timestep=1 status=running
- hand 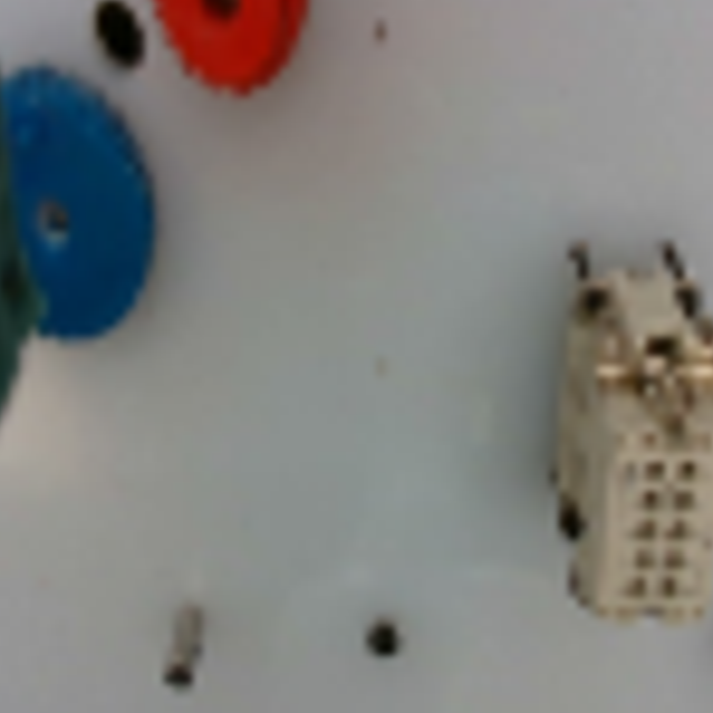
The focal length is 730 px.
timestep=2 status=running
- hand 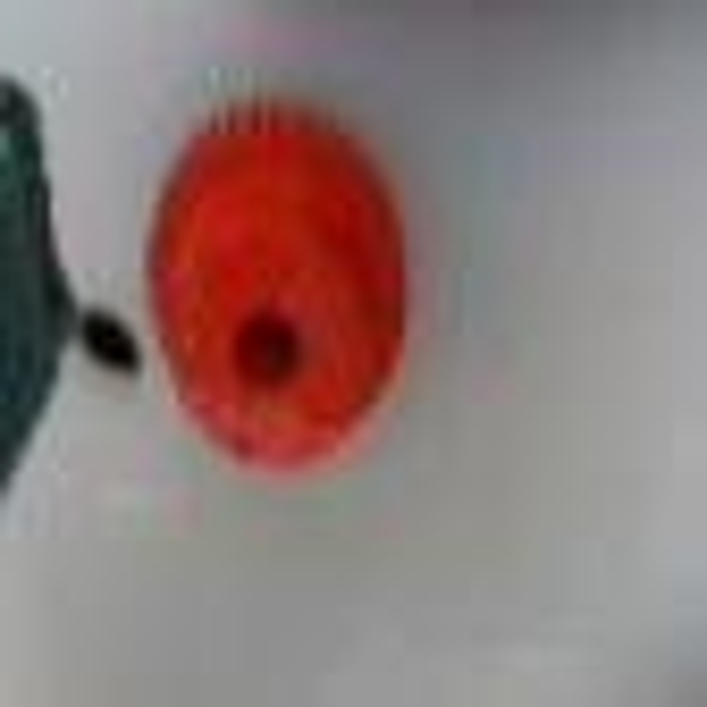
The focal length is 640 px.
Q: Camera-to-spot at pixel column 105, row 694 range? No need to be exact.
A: 13 inches
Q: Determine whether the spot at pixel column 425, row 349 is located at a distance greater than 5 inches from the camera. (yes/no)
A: yes
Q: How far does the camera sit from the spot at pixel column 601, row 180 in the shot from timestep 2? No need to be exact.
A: 9 inches
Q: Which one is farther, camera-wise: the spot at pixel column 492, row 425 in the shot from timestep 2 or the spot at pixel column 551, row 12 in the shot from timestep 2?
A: the spot at pixel column 492, row 425 in the shot from timestep 2
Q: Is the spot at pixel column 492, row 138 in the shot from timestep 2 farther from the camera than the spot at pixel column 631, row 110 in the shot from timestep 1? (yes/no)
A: no
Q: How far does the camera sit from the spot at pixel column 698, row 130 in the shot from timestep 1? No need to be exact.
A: 10 inches
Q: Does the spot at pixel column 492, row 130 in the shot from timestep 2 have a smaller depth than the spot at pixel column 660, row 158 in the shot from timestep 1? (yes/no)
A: yes
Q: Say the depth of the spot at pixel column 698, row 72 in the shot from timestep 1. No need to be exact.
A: 10 inches
